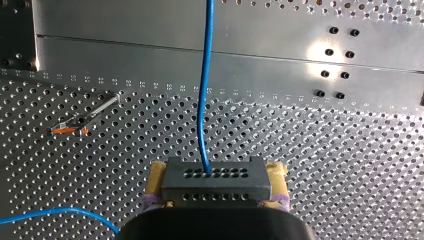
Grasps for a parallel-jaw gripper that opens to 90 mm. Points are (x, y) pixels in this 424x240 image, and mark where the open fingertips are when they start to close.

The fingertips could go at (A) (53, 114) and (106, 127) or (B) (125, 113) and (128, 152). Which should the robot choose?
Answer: A

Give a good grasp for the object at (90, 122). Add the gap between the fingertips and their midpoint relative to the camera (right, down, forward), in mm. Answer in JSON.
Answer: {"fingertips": [[69, 140], [90, 104]], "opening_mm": 49, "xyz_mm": [-144, -7, 328]}

